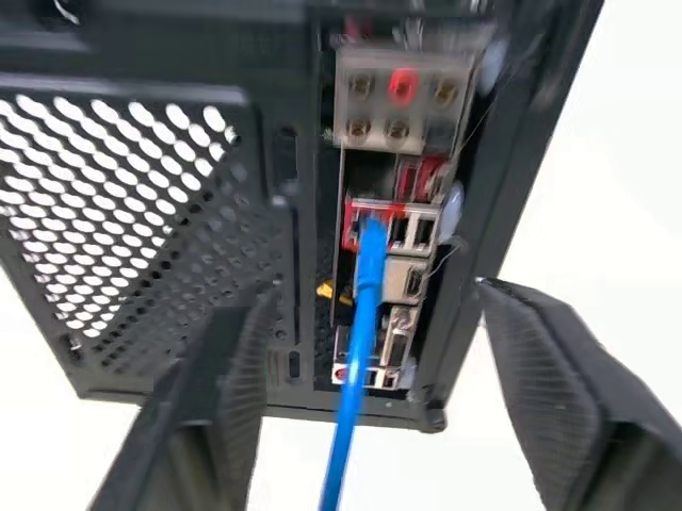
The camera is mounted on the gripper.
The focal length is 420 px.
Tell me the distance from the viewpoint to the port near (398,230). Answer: From the viewpoint of this photo, the port near (398,230) is 15 centimetres away.
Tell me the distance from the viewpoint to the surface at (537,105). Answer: From the viewpoint of this photo, the surface at (537,105) is 11 centimetres away.
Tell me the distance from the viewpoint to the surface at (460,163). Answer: From the viewpoint of this photo, the surface at (460,163) is 13 centimetres away.
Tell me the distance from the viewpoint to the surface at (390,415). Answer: From the viewpoint of this photo, the surface at (390,415) is 22 centimetres away.
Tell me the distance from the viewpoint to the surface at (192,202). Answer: From the viewpoint of this photo, the surface at (192,202) is 14 centimetres away.
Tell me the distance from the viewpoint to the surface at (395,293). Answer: From the viewpoint of this photo, the surface at (395,293) is 17 centimetres away.
